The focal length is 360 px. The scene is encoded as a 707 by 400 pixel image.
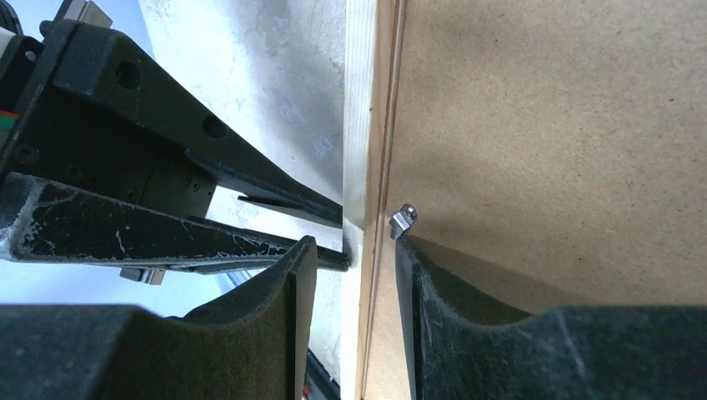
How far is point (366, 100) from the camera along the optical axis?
121 millimetres

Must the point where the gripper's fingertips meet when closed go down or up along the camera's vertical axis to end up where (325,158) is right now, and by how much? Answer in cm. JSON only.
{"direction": "up", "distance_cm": 4.1}

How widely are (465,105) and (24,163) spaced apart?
0.121 m

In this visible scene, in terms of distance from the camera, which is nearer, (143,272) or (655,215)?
(655,215)

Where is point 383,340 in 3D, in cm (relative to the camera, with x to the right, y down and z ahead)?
(1.3, 7.6, 20.5)

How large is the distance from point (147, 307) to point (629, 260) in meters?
0.662

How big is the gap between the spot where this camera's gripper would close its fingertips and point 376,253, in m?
0.024

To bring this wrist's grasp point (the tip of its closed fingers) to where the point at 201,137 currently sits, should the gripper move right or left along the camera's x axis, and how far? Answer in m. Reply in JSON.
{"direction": "left", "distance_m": 0.054}

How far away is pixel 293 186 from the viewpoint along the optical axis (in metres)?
0.151

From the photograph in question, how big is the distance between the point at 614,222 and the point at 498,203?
3.0 cm

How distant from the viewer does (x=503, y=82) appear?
93mm

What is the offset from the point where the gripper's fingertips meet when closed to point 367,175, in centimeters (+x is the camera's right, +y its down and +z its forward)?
(0.4, -2.7, -1.2)

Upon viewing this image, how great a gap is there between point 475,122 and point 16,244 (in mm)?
123

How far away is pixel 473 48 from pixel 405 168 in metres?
0.049

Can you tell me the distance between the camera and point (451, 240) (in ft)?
0.429

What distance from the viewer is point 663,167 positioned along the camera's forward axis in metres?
0.075

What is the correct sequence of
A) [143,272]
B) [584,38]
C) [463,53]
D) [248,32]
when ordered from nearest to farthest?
[584,38] < [463,53] < [143,272] < [248,32]

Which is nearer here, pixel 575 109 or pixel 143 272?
pixel 575 109

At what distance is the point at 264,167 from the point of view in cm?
14.3

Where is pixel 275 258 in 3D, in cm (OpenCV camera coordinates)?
(-3.5, 2.2, 14.9)

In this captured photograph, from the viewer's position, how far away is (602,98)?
7.9 cm

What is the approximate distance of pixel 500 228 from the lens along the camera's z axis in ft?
0.367

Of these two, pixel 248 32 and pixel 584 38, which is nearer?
pixel 584 38

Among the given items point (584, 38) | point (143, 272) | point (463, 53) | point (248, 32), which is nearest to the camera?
point (584, 38)

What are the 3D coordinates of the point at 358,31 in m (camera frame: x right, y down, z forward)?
(0.000, -0.054, 0.111)

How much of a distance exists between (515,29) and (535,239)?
0.186 feet

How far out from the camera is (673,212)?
0.076 meters
